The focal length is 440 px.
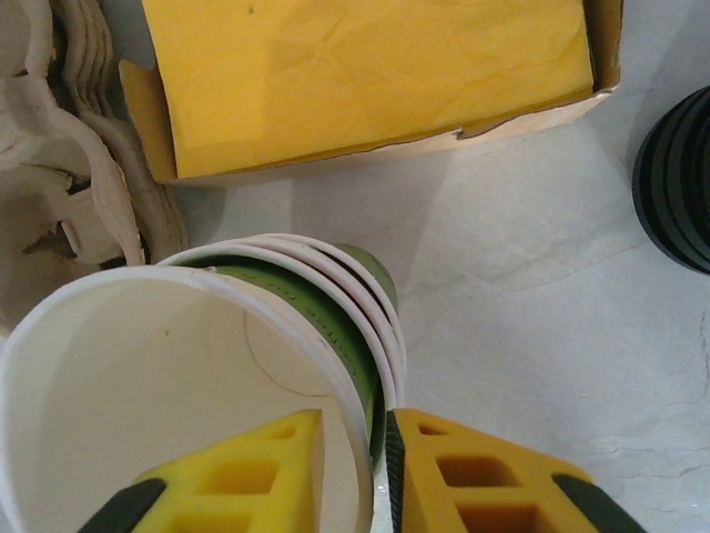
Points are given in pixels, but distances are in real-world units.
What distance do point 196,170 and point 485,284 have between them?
0.545ft

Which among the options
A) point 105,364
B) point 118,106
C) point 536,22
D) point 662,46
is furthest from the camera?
point 118,106

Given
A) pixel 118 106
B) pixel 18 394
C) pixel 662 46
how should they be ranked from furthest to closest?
pixel 118 106, pixel 662 46, pixel 18 394

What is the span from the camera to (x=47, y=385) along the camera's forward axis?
0.352 feet

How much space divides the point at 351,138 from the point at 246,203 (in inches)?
3.31

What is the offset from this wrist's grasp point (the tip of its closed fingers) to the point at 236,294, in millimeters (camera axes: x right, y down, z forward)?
(-24, -30, -5)

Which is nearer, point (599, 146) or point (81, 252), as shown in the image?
point (599, 146)

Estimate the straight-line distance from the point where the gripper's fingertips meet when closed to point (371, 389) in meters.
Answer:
0.02

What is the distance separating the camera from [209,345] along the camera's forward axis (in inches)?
6.36

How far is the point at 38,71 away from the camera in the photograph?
0.19 metres

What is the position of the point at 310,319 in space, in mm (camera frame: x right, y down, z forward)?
(-9, 11, 95)

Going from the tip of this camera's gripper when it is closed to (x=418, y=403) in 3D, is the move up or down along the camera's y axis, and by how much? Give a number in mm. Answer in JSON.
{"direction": "down", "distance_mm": 46}

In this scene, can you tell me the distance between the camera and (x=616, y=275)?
228 mm

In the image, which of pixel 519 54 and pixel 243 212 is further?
pixel 243 212

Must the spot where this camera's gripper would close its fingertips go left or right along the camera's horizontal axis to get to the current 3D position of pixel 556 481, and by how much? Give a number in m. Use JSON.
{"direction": "right", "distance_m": 0.028}

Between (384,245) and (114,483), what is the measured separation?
17.0 cm

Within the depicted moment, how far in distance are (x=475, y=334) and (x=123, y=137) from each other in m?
0.21

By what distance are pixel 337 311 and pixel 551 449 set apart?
0.670ft

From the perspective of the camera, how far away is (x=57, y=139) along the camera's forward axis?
0.651 ft

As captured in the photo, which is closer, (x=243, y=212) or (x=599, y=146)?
(x=599, y=146)

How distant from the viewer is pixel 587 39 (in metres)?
0.18

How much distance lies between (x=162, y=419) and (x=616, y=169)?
235 millimetres

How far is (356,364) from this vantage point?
0.10 m

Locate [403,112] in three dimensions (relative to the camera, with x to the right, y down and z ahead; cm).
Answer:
(2.5, -7.3, 20.4)

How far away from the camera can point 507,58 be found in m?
0.19

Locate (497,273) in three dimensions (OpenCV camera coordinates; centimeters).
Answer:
(8.1, 0.3, 24.0)

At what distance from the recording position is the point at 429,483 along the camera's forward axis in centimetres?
6.1
